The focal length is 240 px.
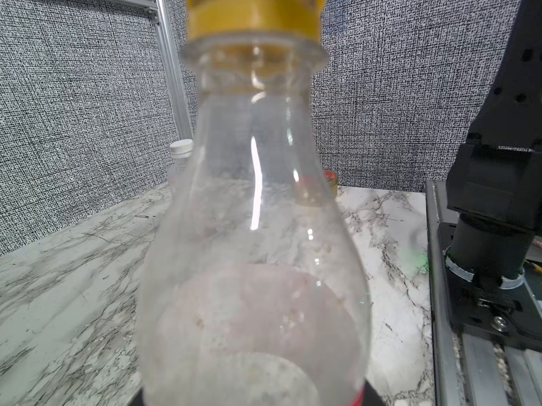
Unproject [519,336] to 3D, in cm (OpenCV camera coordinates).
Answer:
(21.8, 11.1, 22.5)

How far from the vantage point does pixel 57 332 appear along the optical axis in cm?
26.2

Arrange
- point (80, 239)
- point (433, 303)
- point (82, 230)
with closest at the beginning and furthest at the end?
1. point (433, 303)
2. point (80, 239)
3. point (82, 230)

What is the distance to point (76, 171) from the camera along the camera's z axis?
0.545 meters

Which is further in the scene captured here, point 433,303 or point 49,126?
point 49,126

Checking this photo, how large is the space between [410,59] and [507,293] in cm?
42.3

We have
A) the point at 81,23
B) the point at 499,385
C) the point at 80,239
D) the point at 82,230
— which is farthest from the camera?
the point at 81,23

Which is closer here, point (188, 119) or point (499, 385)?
point (499, 385)

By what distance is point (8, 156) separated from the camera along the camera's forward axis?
450mm

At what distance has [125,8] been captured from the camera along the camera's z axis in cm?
60.0

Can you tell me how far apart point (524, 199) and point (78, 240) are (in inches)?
25.91

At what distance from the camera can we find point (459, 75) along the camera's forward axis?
1.571 ft

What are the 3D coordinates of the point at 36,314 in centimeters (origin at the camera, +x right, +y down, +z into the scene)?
(-31.2, 13.9, 29.0)

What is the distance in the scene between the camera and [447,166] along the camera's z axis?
1.775 ft

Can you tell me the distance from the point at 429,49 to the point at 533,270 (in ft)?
1.270

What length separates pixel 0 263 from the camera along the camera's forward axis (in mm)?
399

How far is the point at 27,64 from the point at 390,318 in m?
0.757

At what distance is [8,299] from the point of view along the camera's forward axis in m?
0.318

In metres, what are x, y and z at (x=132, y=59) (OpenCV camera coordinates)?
(-0.375, -0.361, 0.627)

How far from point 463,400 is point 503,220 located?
15.7 cm

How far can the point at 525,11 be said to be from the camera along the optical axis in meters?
0.212

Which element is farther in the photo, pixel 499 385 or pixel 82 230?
pixel 82 230

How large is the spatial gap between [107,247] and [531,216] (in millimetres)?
575
